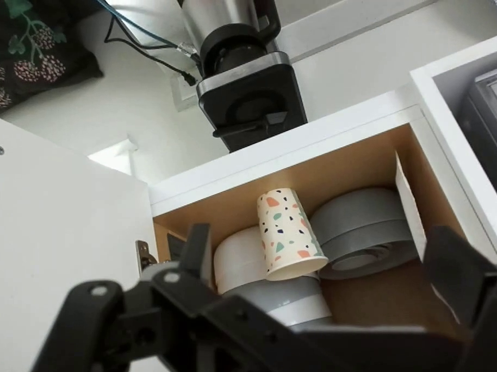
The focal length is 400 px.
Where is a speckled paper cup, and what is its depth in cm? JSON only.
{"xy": [285, 231], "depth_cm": 52.2}
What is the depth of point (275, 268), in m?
0.510
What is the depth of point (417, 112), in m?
0.470
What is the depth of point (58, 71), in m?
1.139
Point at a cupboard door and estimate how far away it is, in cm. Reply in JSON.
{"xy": [27, 227], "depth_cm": 34.8}
